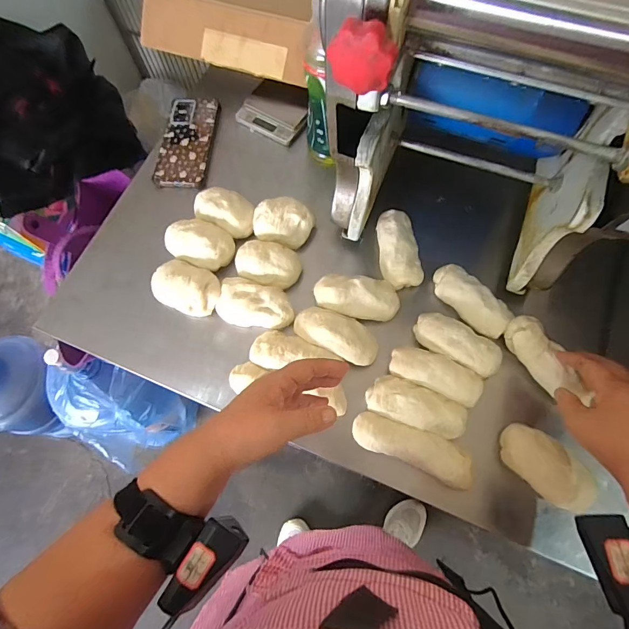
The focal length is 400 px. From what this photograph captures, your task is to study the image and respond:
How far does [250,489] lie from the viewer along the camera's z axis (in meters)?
1.157

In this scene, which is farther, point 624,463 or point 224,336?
point 224,336

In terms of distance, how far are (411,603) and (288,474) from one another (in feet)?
3.012

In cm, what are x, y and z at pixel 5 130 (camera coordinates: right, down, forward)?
(-54.3, -32.2, 69.8)

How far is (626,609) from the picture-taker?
299mm

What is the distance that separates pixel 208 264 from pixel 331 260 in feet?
0.560

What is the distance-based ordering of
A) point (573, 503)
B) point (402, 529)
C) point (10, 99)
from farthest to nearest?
1. point (402, 529)
2. point (10, 99)
3. point (573, 503)

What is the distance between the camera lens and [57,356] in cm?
82.1

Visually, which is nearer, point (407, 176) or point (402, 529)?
point (407, 176)

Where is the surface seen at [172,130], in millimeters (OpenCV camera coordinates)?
(-226, -292, 633)

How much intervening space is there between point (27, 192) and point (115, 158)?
185 mm

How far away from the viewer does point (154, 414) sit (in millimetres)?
1056

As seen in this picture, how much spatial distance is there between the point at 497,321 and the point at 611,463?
7.25 inches

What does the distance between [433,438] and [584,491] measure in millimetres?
164

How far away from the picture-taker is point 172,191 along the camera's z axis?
2.042 ft

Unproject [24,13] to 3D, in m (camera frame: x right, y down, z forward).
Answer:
(-0.625, -0.648, 0.859)

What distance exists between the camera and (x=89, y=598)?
0.880 feet

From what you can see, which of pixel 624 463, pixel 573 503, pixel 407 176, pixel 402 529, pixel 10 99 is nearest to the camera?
pixel 624 463

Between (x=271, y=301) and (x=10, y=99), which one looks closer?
(x=271, y=301)

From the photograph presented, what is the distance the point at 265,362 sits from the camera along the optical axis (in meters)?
0.475

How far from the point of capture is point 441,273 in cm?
51.9

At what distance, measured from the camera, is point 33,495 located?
4.171ft

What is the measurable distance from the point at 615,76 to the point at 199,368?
0.495m
